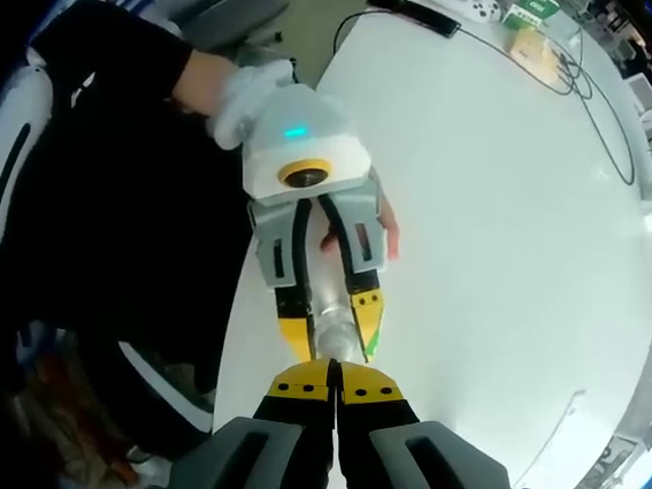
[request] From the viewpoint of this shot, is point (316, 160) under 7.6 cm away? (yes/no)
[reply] no
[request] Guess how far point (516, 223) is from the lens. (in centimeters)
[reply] Close to 22.3 cm.
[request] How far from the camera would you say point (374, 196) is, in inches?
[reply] Somewhere near 6.4 in.
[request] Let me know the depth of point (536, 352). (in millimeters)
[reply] It's roughly 207 mm from the lens.
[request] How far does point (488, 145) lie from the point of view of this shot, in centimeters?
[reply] I'd say 23.2 cm.
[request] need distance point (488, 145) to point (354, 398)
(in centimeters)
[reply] Best guess: 30.2 cm.
